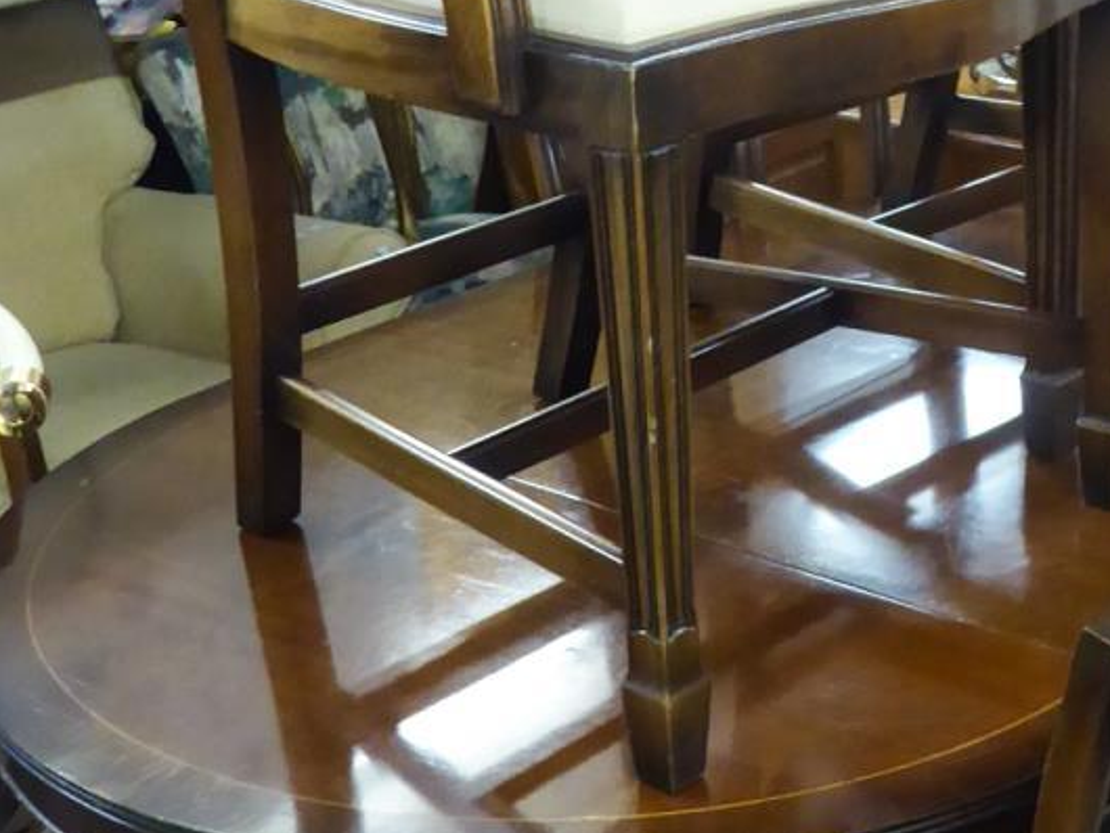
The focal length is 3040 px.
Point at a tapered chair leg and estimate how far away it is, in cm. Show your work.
Position in the image: (654, 448)
Edge pixels: (635, 153), (673, 788)
Apparent size = √((673 − 635)² + (788 − 153)²) = 636 px
Physical size ≈ 37.3 cm
Distance = focal length × physical size / apparent size = 3040 × 37.3 / 636 = 178.3 cm
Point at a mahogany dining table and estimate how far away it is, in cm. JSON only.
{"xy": [497, 668], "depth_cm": 198.8}
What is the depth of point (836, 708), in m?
1.90
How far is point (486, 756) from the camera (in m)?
1.88
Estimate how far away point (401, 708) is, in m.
1.94
